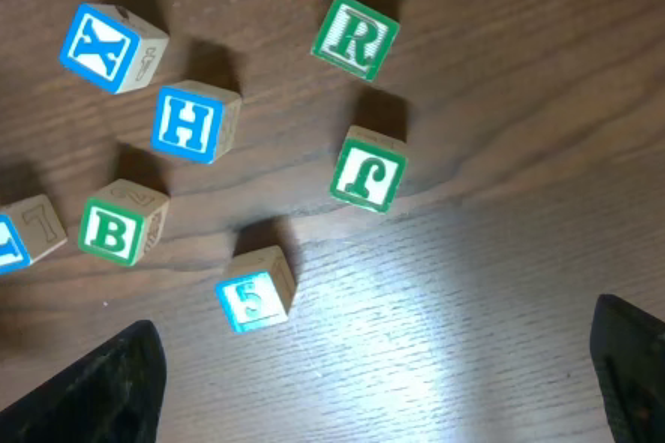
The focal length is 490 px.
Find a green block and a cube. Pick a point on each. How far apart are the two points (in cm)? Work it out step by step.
Green block: pixel (358, 32), depth: about 20.9 cm
Cube: pixel (123, 215), depth: about 23.8 cm
Difference across the image: about 14.1 cm
Depth difference = 23.8 - 20.9 = 2.9 cm
Distance = sqrt(difference across the image^2 + depth difference^2) = sqrt(14.1^2 + 2.9^2) = 14.4 cm
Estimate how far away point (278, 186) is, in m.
0.262
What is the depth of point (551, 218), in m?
0.260
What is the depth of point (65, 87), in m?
0.253
